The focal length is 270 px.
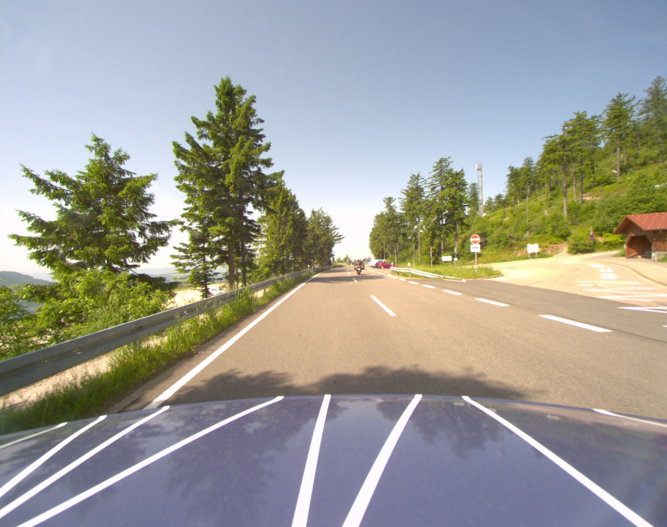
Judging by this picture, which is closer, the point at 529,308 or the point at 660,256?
the point at 529,308

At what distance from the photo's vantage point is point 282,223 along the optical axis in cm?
3479

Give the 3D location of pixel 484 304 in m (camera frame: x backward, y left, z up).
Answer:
(-9.17, -5.05, -1.38)

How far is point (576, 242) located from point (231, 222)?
48515 mm

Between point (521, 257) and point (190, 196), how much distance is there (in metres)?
48.0

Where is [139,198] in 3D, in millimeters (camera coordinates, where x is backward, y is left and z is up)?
(-8824, 6511, 2178)

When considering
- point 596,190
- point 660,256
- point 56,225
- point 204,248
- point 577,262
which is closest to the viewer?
point 56,225

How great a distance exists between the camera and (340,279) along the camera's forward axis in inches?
875

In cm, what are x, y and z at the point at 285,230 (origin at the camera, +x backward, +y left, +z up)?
(-3514, 642, 430)

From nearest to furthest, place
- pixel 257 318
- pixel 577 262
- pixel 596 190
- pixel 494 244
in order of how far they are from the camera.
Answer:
pixel 257 318
pixel 577 262
pixel 494 244
pixel 596 190

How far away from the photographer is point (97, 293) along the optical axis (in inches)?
251

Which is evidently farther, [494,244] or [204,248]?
[494,244]

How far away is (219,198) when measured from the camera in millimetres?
17302

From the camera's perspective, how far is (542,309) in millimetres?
8088

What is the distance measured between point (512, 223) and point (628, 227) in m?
42.9

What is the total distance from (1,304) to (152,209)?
15.9 feet

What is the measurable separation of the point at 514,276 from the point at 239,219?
21.3 m

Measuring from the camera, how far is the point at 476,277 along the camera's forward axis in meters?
20.1

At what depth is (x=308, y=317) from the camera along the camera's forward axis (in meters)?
7.96

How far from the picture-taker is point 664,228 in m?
23.3

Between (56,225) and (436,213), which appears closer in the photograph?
(56,225)

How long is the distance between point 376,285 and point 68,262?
13920mm

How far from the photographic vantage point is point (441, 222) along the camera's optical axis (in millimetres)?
52008
